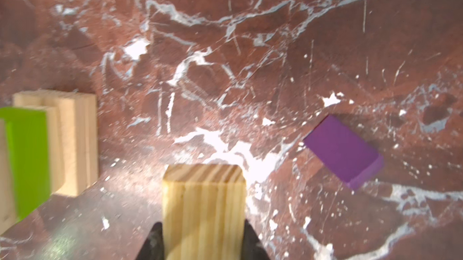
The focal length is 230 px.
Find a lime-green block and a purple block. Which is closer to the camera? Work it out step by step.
Lime-green block: pixel (25, 122), depth: about 13.9 cm
Purple block: pixel (346, 154), depth: about 15.9 cm
Comparison: 13.9 < 15.9
Closer to the camera: lime-green block
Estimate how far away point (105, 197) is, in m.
0.21
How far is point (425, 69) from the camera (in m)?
0.16
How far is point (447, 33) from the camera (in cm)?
15.7
